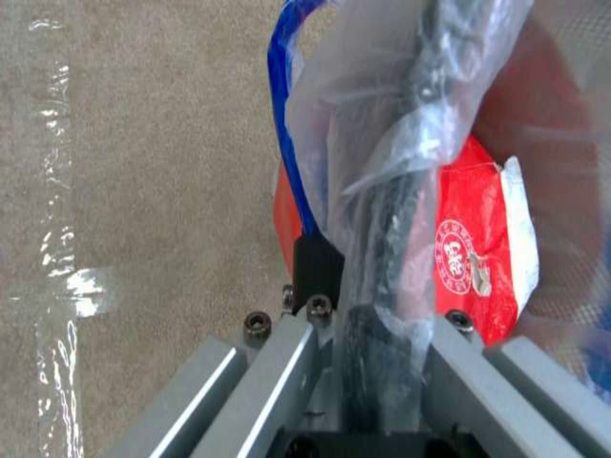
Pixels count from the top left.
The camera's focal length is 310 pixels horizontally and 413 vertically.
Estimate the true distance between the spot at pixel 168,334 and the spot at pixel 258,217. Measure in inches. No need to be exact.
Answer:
approximately 6 in
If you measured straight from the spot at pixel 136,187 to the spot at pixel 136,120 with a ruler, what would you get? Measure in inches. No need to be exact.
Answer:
approximately 3 in
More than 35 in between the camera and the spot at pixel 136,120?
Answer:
no
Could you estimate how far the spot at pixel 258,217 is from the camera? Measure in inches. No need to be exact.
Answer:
approximately 17 in
